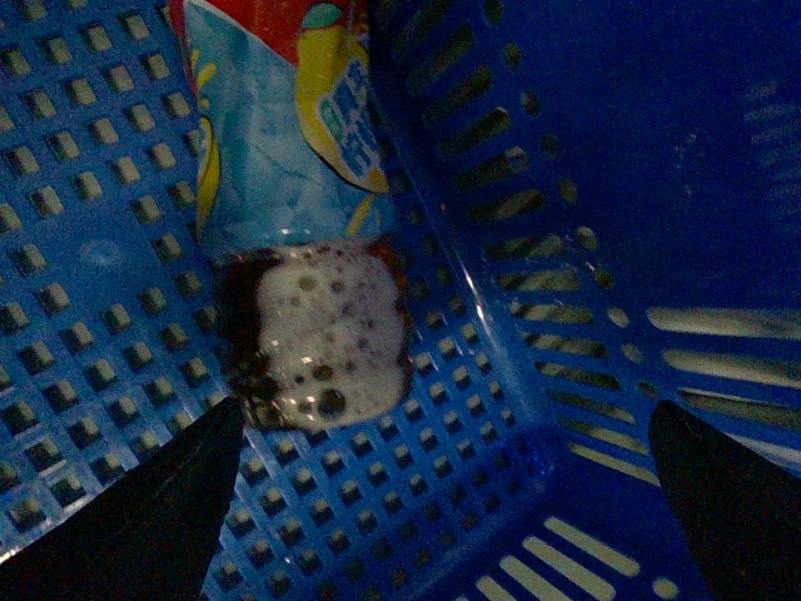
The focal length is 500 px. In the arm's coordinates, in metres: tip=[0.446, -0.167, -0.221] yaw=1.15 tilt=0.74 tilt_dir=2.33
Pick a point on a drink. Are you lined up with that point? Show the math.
Drink: at (308, 238)
Where the gripper would land, going straight down: (371, 406)
Offset right in the image ~ -0.022 m
Offset up in the image ~ 0.045 m
Image right, in the arm's axes = (cos(yaw), sin(yaw)) = (cos(1.15), sin(1.15)) = (0.408, 0.913)
Image up, in the arm's axes = (-sin(yaw), cos(yaw)) = (-0.913, 0.408)
Move = offset right * image right + offset up * image up = -0.022 * (0.408, 0.913) + 0.045 * (-0.913, 0.408) = (-0.050, -0.002) m
Target = tip + move = (0.446, -0.167) + (-0.050, -0.002) = (0.396, -0.169) m
Length of the move = sqrt((-0.050)**2 + (-0.002)**2) = 0.050 m
Lined up (within 0.02 m)? 0.050 >= 0.02, so no
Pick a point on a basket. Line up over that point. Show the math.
Basket: at (563, 163)
Where the gripper would land, going straight down: (371, 406)
Offset right in the image ~ 0.051 m
Offset up in the image ~ 0.073 m
Image right, in the arm's axes = (cos(yaw), sin(yaw)) = (cos(1.15), sin(1.15)) = (0.408, 0.913)
Image up, in the arm's axes = (-sin(yaw), cos(yaw)) = (-0.913, 0.408)
Move = offset right * image right + offset up * image up = 0.051 * (0.408, 0.913) + 0.073 * (-0.913, 0.408) = (-0.046, 0.076) m
Target = tip + move = (0.446, -0.167) + (-0.046, 0.076) = (0.400, -0.091) m
Length of the move = sqrt((-0.046)**2 + 0.076**2) = 0.089 m
Lined up before the move (within 0.02 m)? 0.089 >= 0.02, so no
